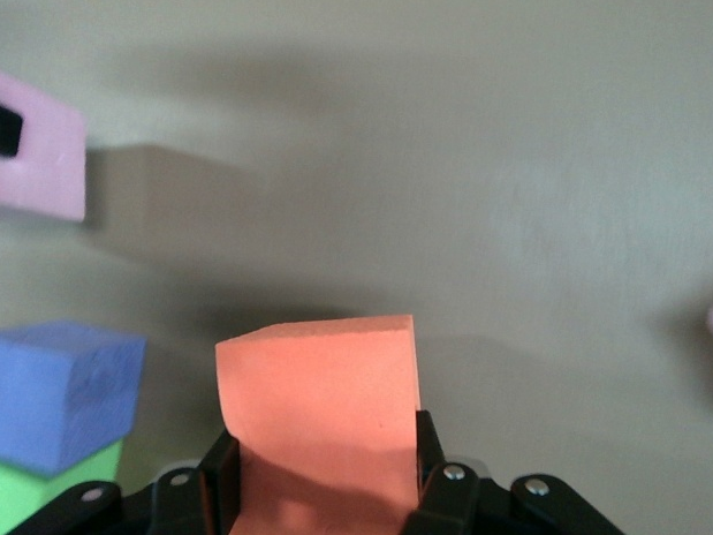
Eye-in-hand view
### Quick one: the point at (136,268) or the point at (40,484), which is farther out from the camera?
The point at (136,268)

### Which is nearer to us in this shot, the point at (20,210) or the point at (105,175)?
The point at (20,210)

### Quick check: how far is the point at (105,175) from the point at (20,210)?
Approximately 6.3 centimeters

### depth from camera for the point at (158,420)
Approximately 27.6 centimeters

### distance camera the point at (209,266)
Approximately 26.9 centimeters

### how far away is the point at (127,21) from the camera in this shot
Approximately 27.7 centimeters

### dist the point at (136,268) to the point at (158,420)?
Approximately 9.5 centimeters

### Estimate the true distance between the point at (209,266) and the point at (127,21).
Approximately 16.3 centimeters

